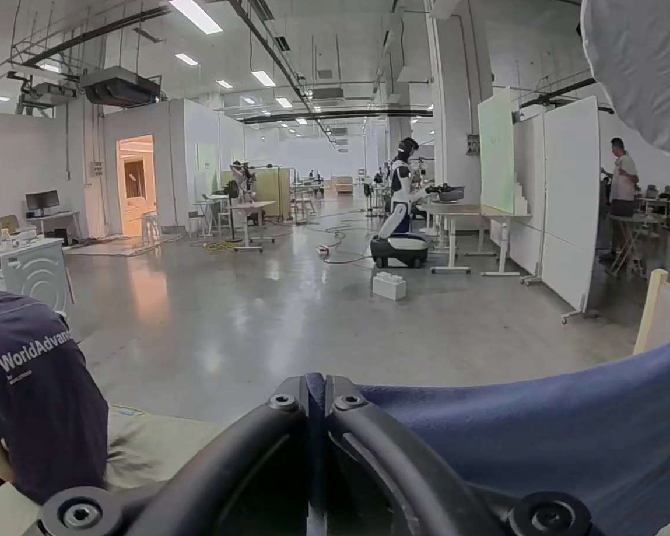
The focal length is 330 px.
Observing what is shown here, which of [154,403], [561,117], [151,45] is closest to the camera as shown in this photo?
[154,403]

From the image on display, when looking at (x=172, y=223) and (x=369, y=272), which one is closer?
(x=369, y=272)

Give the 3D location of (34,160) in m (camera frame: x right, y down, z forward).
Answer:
(-6.169, -2.057, 4.665)

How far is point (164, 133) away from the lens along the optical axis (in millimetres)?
5832

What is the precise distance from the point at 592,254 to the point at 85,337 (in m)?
4.24

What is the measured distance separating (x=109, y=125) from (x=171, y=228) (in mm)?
2832

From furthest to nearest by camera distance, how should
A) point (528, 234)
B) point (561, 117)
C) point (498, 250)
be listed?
point (498, 250)
point (528, 234)
point (561, 117)

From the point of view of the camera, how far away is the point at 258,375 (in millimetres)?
2000

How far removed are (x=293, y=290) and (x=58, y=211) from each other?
5786mm

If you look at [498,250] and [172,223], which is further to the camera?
[172,223]

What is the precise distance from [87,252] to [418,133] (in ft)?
23.42

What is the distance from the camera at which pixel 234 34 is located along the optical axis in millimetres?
5250

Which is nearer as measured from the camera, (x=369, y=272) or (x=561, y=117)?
(x=561, y=117)

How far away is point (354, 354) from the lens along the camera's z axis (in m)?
2.23

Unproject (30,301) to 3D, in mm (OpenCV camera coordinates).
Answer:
(-730, 104, 574)

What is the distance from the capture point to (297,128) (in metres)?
6.75

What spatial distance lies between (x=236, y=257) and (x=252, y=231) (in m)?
1.70

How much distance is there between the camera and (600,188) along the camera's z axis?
1.96 metres

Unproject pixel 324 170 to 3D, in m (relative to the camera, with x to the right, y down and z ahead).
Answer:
(-0.216, -2.091, 6.925)

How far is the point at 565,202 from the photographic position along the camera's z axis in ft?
8.20

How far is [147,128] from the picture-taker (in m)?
5.77

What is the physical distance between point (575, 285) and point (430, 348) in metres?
1.46

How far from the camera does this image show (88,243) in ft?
18.48
